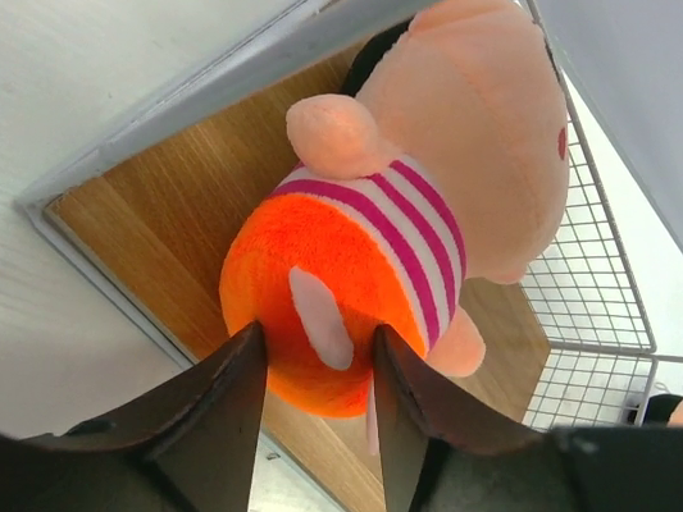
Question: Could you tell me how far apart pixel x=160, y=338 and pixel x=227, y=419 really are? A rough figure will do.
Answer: Roughly 4 inches

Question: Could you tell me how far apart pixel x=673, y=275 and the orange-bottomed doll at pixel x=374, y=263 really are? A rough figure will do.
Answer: Roughly 25 inches

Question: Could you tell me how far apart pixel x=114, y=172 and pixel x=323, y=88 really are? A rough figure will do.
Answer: Roughly 4 inches

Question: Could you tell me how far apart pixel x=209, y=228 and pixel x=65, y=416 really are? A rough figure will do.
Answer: Roughly 3 inches

